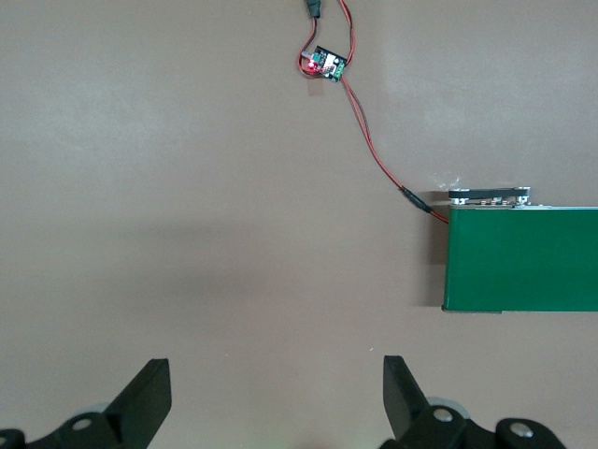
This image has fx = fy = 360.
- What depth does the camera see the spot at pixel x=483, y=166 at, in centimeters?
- about 54.9 cm
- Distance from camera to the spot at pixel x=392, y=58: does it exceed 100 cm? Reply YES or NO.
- NO
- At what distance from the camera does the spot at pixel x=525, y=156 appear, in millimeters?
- about 543 mm
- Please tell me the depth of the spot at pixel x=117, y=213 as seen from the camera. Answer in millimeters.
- about 595 mm
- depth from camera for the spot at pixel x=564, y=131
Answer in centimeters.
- about 53.3 cm
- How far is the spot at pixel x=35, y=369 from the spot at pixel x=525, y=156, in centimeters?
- about 91.3 cm
